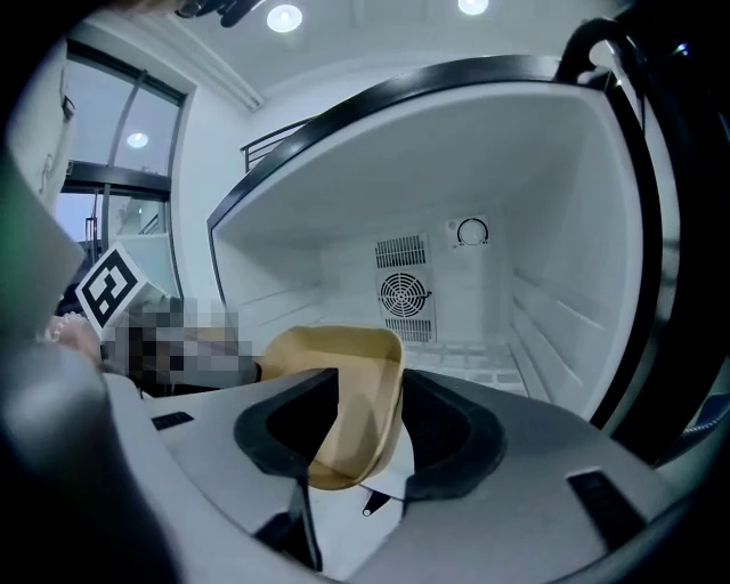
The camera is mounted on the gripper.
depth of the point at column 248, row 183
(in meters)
Its depth is about 0.124 meters.
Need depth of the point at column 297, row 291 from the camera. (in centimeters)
About 31.2 centimeters from the camera.
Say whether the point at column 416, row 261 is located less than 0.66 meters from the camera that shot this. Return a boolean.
True
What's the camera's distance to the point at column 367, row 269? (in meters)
0.327 meters or so.
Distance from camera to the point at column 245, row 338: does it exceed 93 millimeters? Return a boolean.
True
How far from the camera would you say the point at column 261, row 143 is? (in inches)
90.7 inches.
